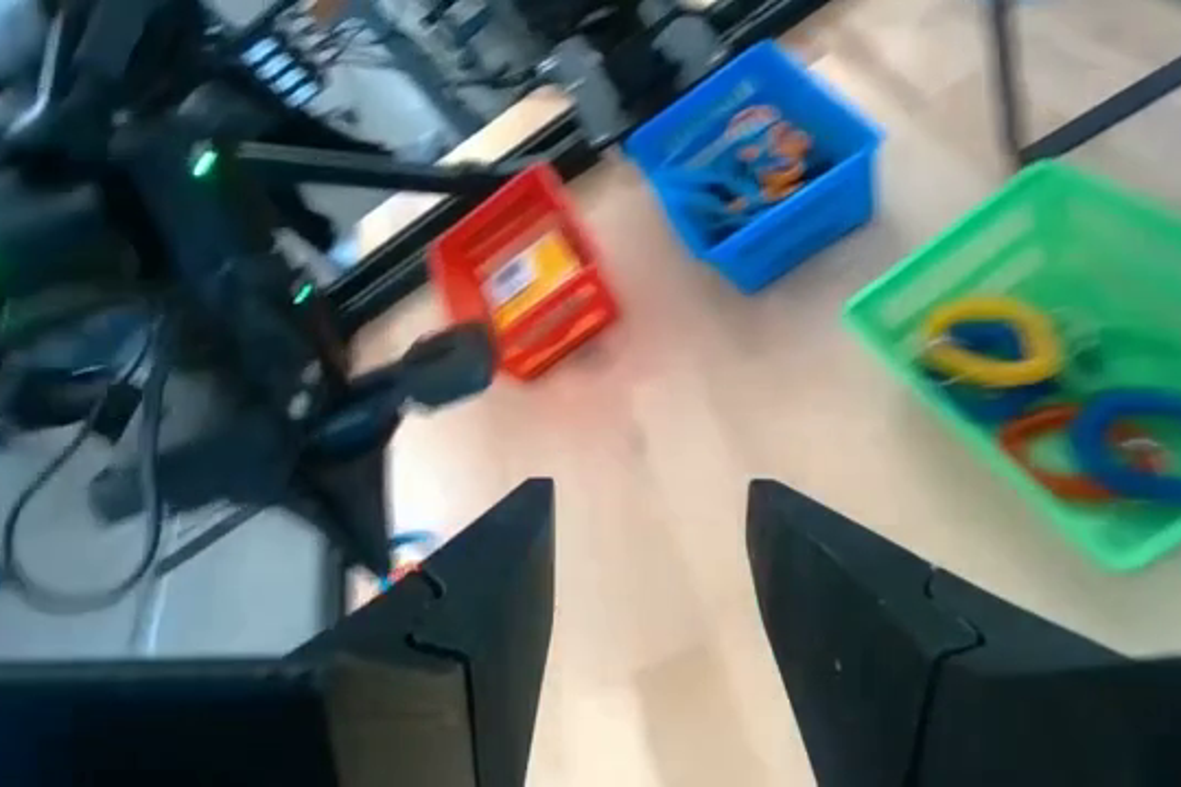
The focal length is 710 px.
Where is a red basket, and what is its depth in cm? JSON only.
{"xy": [512, 263], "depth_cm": 56.4}
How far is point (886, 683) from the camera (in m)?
0.068
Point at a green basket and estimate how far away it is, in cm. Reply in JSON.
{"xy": [1070, 243], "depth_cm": 32.0}
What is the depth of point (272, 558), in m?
2.001
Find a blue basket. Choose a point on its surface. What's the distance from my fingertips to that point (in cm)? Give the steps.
Where the fingertips would meet: pixel (664, 510), depth ≈ 10.9 cm
Blue basket: pixel (764, 77), depth ≈ 47.8 cm
Forward = object depth - fingertip depth = 47.8 - 10.9 = 36.9 cm
Right of the fingertips ≈ 10.4 cm
Down from the fingertips ≈ -22.9 cm
Total distance = √(forward² + right² + down²) = √(36.9² + 10.4² + (-22.9)²) = 44.7 cm
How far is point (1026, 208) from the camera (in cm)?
31.7
